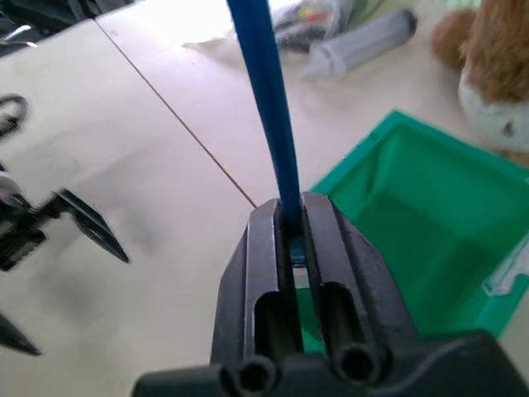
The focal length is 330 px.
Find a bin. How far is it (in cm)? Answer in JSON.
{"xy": [413, 222], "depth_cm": 24.5}
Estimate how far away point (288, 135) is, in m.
0.070
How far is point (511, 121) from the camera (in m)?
0.221
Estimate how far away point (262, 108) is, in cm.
6.9
